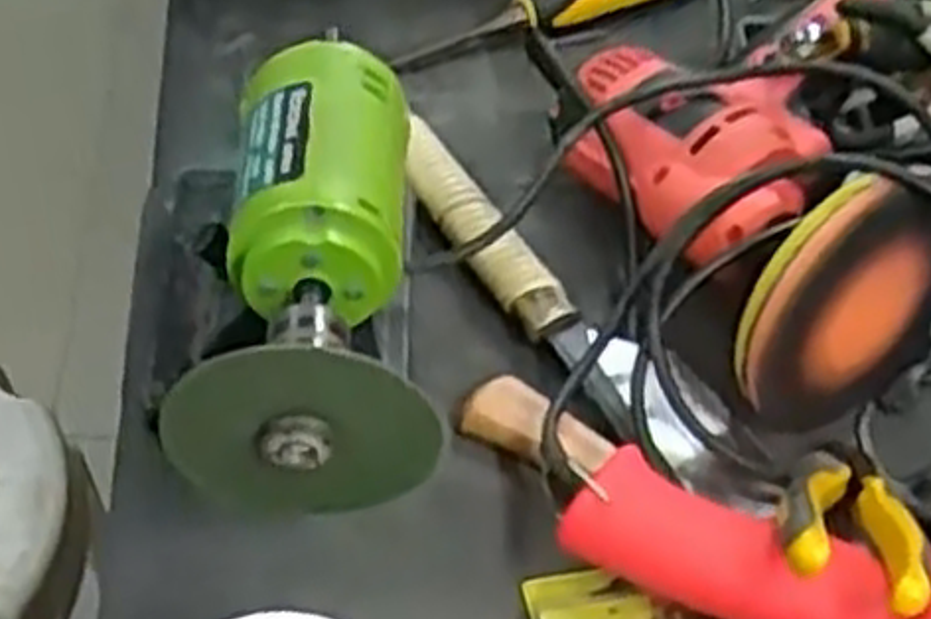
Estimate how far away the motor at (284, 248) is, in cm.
58.5
